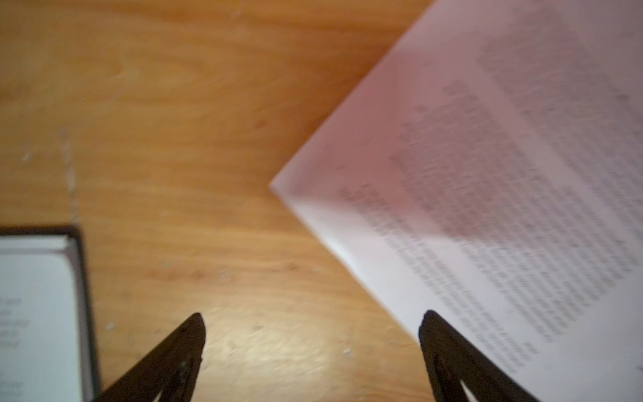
The left/right displacement of the folder seen at column 80, row 277 relative to the tool tip is 148 mm to the left.
The remaining forward travel before the fingers are even with the folder seen at column 80, row 277 is 46 mm.
